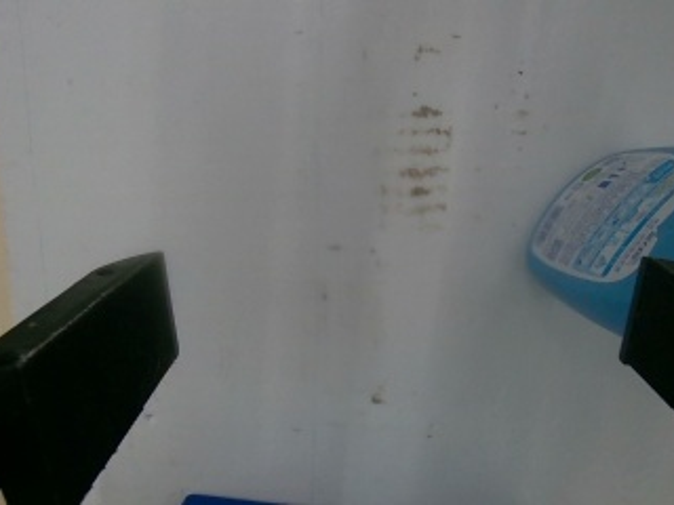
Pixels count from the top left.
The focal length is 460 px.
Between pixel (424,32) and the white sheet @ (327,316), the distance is 176 mm.
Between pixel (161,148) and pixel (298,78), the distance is 93 mm.
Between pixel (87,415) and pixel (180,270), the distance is 231 mm.
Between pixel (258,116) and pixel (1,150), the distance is 165 mm.
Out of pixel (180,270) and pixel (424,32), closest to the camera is pixel (424,32).
